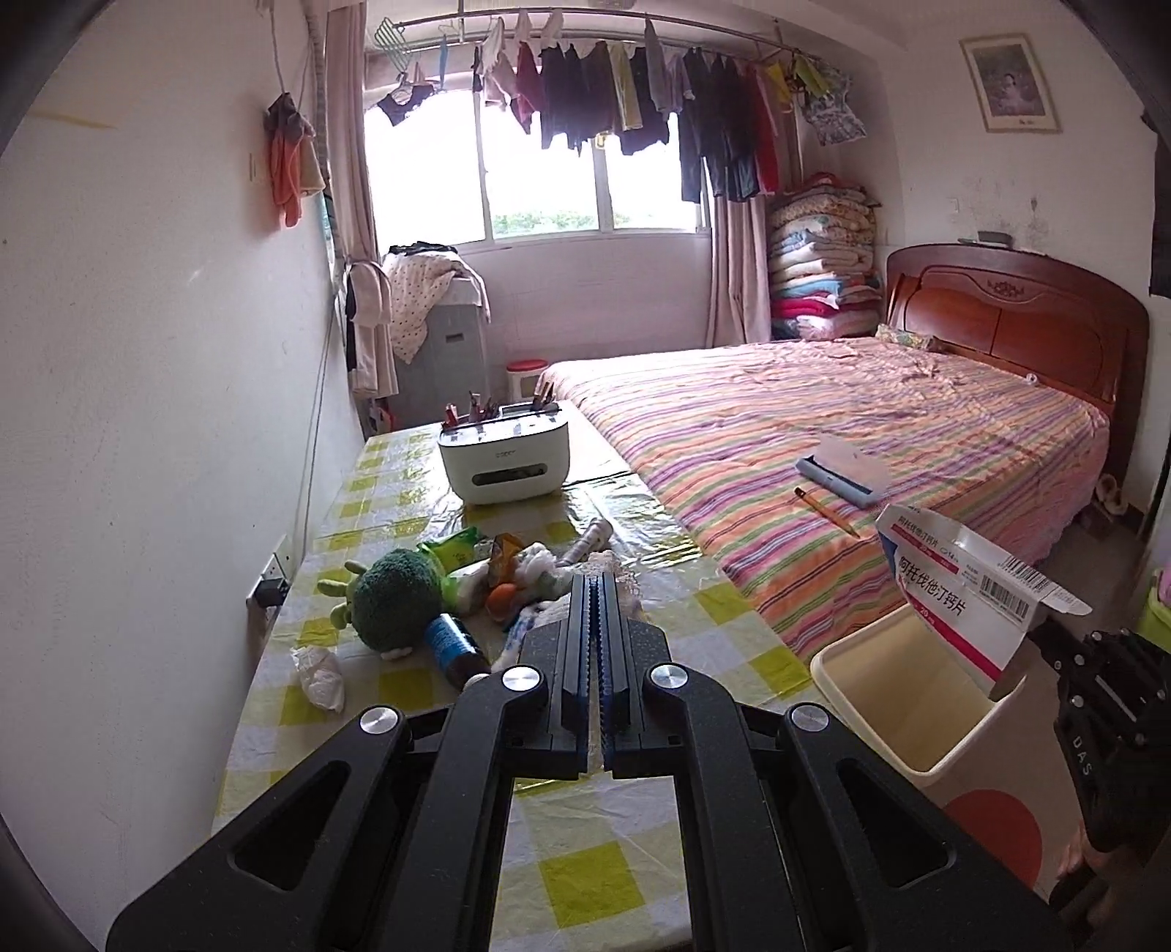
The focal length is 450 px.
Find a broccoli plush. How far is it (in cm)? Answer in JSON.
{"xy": [399, 597], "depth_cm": 39.2}
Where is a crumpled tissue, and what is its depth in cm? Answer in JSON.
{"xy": [320, 678], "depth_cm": 34.7}
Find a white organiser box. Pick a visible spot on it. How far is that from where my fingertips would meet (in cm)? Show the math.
Where the fingertips would meet: pixel (587, 598), depth ≈ 13.1 cm
White organiser box: pixel (506, 455), depth ≈ 65.0 cm
Ahead = object depth - fingertip depth = 65.0 - 13.1 = 51.9 cm
Right of the fingertips ≈ -11.9 cm
Down from the fingertips ≈ -7.2 cm
Straight-line distance = √(ahead² + right² + down²) = √(51.9² + (-11.9)² + (-7.2)²) = 53.7 cm
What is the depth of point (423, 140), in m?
2.068
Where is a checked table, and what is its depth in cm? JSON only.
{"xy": [717, 649], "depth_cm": 39.2}
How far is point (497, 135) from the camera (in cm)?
218.0
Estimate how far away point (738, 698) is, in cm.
33.5
